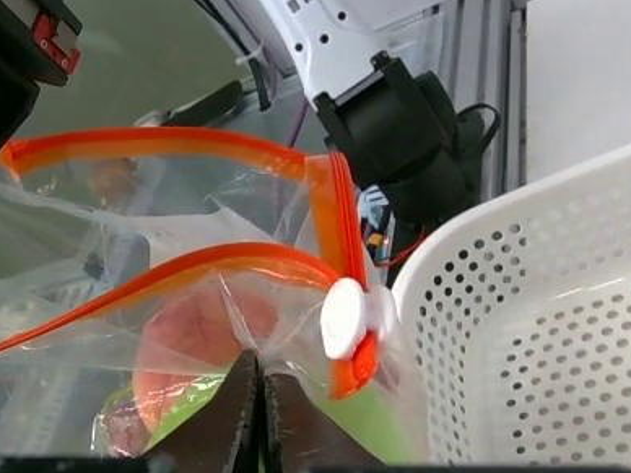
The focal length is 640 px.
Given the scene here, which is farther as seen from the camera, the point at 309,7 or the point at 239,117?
the point at 239,117

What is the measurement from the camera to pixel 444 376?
1.347 feet

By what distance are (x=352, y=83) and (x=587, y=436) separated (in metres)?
0.272

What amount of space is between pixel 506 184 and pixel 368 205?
0.132 metres

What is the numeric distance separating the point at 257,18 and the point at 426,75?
0.443m

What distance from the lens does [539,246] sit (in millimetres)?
436

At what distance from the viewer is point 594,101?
1.868 feet

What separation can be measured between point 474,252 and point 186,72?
2.253ft

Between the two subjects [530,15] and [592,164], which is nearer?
[592,164]

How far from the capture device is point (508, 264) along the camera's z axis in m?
0.444

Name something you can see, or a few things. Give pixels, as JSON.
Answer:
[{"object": "red-orange zipper", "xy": [148, 280]}]

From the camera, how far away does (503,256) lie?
1.442 ft

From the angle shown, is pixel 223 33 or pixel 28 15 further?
pixel 223 33

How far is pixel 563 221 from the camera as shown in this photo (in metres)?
0.423

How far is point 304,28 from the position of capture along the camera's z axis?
44.6 centimetres

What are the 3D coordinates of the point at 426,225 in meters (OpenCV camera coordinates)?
(0.091, -0.008, 0.540)

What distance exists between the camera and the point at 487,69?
670 millimetres

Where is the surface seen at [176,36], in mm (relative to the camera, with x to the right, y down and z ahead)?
(-201, -286, 923)
